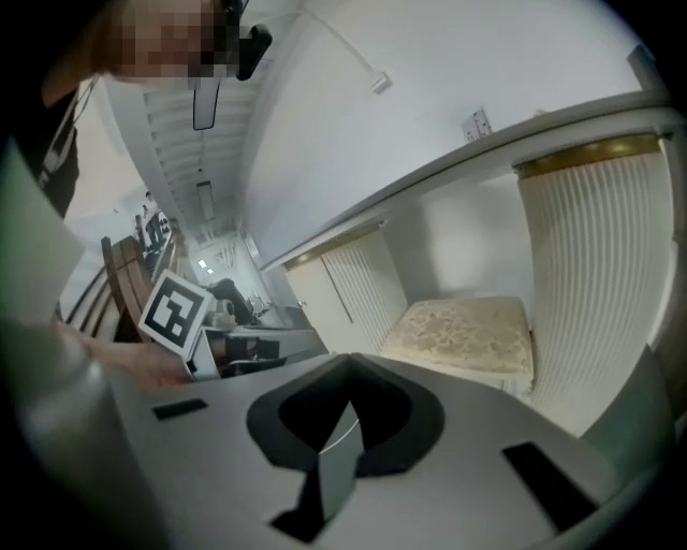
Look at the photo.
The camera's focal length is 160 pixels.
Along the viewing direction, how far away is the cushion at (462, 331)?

The cushion at (462, 331) appears at a camera distance of 317 millimetres.

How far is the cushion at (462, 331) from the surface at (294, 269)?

From the cushion at (462, 331) to the surface at (294, 269) it is 477 millimetres.

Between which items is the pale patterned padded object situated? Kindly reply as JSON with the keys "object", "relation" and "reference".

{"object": "pale patterned padded object", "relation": "between", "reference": "two white ribbed panels"}

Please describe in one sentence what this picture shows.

A fisheye view from a gripper shows a long room with a white wall, a white unit with ribbed panels and a pale patterned padded object, and, on the left, a person and a black-and-white square marker.

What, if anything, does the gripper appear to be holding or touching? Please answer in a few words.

Nothing clearly visible.

